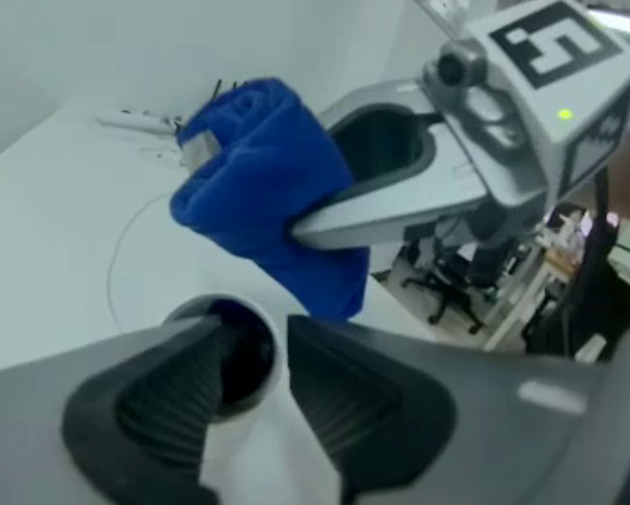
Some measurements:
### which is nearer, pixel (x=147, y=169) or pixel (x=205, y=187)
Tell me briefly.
Closer: pixel (x=205, y=187)

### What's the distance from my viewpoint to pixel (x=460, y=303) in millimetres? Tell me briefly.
Approximately 1910 mm.

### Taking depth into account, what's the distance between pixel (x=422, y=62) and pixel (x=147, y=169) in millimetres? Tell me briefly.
About 1223 mm apart.

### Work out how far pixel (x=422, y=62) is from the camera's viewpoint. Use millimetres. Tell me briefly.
Estimated at 1036 mm.

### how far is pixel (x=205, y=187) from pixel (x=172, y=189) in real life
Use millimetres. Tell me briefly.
About 389 mm.

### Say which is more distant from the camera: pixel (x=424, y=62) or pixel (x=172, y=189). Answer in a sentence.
Pixel (x=424, y=62) is more distant.

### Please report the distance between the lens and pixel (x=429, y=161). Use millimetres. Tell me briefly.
Estimated at 122 mm.

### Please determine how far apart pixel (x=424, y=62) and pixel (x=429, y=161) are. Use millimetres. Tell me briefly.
Roughly 1291 mm.

